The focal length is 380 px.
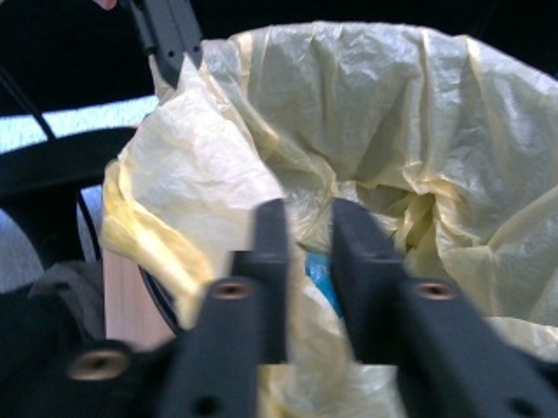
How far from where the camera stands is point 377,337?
0.080 m

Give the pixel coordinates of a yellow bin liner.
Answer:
(447, 148)

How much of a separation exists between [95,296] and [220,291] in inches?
18.81

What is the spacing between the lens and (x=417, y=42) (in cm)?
24.6

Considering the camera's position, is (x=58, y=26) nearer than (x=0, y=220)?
Yes

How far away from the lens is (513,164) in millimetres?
236

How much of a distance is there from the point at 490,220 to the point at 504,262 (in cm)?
3.2

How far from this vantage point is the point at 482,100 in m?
0.241

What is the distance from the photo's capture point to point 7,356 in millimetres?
372

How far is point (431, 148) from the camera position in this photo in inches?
10.40

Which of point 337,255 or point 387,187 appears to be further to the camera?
point 387,187

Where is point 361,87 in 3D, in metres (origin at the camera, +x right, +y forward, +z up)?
(0.059, 0.269, 0.086)

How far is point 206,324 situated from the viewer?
62 millimetres

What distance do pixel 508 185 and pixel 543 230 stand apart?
0.040 meters

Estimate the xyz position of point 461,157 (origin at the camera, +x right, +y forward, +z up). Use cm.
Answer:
(12.4, 25.9, 3.5)

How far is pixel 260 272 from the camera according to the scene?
0.079 metres

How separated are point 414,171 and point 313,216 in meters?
0.088

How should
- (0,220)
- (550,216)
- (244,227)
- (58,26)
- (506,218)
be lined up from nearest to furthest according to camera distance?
(244,227) < (550,216) < (506,218) < (58,26) < (0,220)
